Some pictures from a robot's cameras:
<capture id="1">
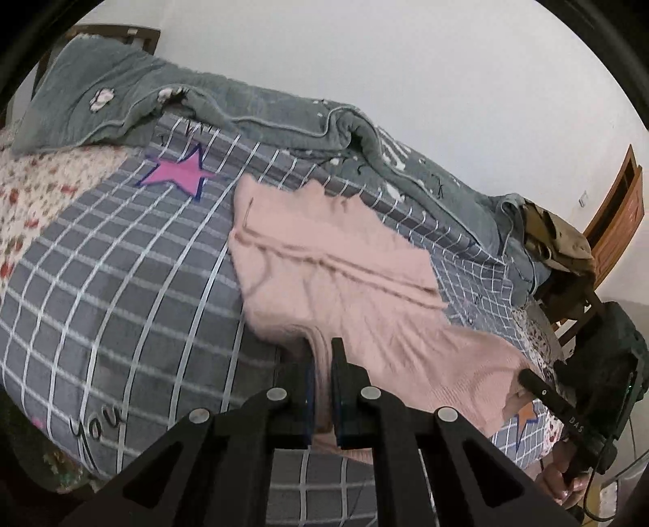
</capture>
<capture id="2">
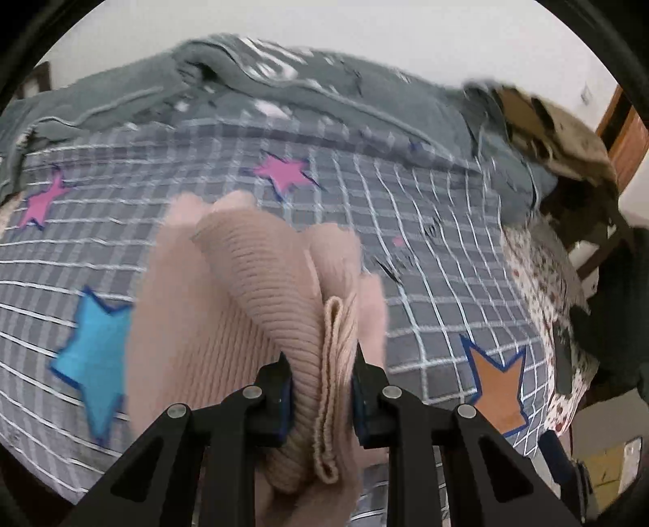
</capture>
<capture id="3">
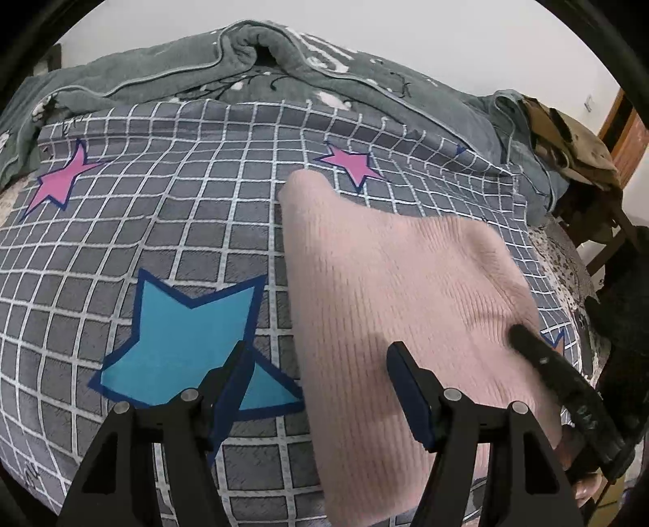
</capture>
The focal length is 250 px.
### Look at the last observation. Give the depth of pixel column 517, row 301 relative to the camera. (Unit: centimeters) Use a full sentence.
From the lens, pixel column 517, row 301 is about 15.8 centimetres away.

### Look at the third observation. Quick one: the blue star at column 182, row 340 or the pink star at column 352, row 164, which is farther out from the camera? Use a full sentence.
Seen from the camera, of the pink star at column 352, row 164 and the blue star at column 182, row 340 the further one is the pink star.

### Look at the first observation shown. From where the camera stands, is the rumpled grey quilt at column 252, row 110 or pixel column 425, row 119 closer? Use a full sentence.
Looking at the rumpled grey quilt at column 252, row 110 and pixel column 425, row 119, the camera sits closer to the rumpled grey quilt at column 252, row 110.

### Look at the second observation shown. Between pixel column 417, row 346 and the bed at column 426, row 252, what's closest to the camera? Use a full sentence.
Looking at pixel column 417, row 346 and the bed at column 426, row 252, what sits nearer the lens is pixel column 417, row 346.

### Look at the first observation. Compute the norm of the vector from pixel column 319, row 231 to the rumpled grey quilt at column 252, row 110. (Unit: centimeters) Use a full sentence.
A straight line from pixel column 319, row 231 to the rumpled grey quilt at column 252, row 110 would be 33.6 centimetres long.

